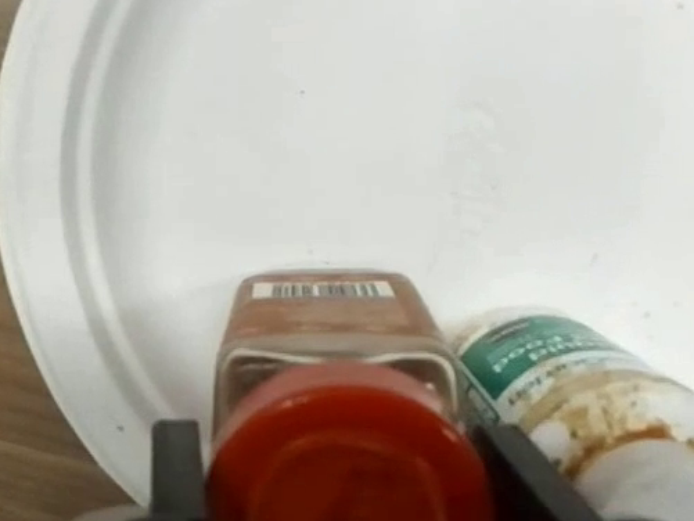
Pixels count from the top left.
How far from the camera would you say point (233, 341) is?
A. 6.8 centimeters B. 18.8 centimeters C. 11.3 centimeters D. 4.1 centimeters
B.
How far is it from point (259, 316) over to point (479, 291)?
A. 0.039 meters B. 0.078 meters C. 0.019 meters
B.
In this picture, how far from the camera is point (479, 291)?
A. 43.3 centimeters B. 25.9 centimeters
B.
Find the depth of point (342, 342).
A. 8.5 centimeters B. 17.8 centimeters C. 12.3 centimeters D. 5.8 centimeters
B.
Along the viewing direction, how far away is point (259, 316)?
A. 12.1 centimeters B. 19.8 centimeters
B.
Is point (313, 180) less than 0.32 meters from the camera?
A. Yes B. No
A.
